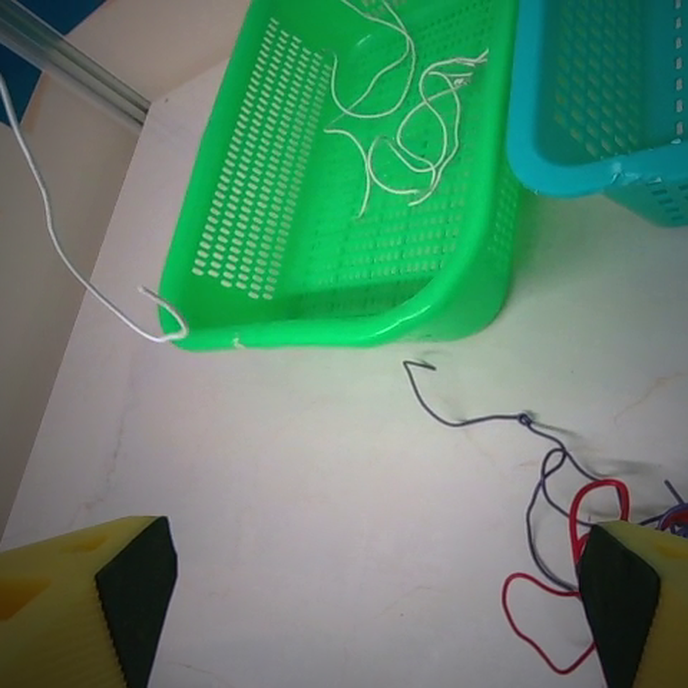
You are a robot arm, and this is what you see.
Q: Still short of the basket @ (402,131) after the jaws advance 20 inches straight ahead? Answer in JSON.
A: {"result": false}
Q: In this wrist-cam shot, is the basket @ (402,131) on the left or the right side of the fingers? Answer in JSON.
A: {"result": "right"}
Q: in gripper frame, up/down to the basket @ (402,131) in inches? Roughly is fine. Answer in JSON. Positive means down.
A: {"down_in": -1}
